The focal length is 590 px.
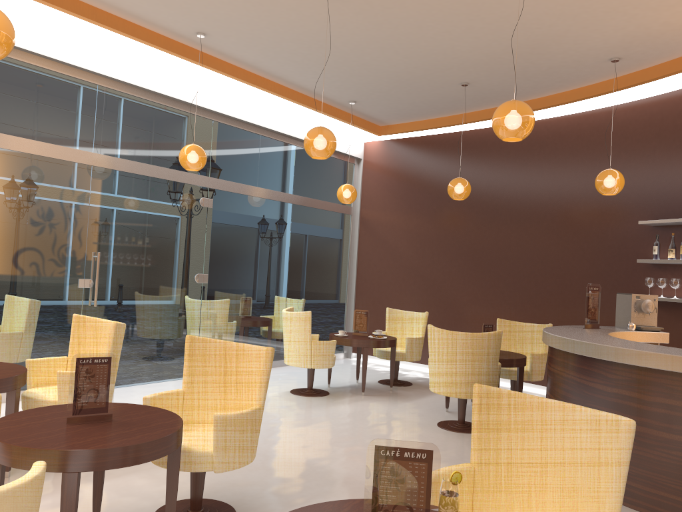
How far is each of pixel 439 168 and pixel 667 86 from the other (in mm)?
3437

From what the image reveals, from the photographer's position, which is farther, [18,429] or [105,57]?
[105,57]

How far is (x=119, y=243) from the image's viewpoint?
6.80 m

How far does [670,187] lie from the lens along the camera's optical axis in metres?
6.79

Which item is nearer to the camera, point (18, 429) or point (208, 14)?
point (18, 429)

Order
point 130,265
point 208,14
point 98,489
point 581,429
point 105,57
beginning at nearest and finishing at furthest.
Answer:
point 581,429 < point 98,489 < point 208,14 < point 105,57 < point 130,265

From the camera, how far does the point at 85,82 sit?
6.42 metres

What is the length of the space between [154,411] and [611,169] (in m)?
5.38

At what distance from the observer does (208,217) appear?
782 centimetres

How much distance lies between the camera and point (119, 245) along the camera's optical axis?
6803mm

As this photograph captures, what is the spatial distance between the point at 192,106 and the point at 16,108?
219 centimetres

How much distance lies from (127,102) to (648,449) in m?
6.17

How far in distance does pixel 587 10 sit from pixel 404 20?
169 centimetres

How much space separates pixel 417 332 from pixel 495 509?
5.80m

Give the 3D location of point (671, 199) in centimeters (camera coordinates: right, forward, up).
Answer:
(378, 677, 65)

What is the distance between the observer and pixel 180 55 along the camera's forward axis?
6.77 m

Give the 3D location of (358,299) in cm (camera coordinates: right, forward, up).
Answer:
(31, 1030, -76)

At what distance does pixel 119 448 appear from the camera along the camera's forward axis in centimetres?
253

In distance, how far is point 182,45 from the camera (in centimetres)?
678

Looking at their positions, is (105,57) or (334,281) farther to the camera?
(334,281)

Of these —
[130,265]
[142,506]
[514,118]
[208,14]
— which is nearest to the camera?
[142,506]

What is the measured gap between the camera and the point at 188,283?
24.9 feet

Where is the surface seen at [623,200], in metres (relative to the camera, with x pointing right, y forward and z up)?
(3.50, 7.31, 0.69)
